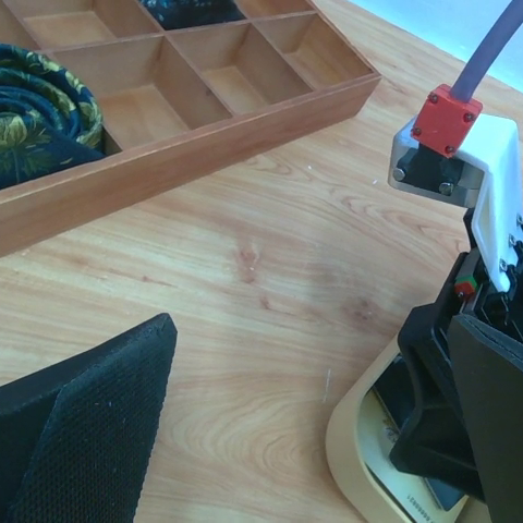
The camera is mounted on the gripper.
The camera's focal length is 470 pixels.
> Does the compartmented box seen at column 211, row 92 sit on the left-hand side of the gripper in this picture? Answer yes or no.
yes
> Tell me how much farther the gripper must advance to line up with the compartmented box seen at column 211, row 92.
21.4 cm
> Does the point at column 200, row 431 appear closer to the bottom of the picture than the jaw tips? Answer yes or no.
yes
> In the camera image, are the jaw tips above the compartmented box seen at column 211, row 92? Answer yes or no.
no
